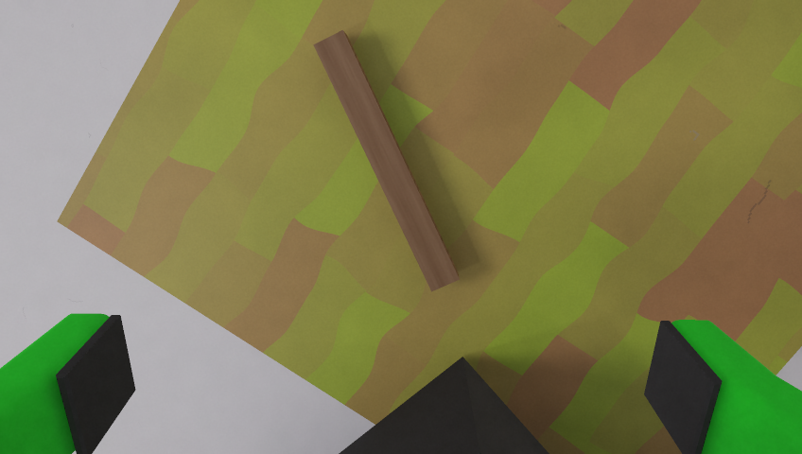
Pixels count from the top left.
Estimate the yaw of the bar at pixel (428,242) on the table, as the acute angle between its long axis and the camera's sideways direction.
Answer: 65°
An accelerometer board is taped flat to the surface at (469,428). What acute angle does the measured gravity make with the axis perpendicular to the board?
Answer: 90°
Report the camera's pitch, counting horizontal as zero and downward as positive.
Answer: 79°
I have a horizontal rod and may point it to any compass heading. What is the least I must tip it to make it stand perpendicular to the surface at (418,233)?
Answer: 90°
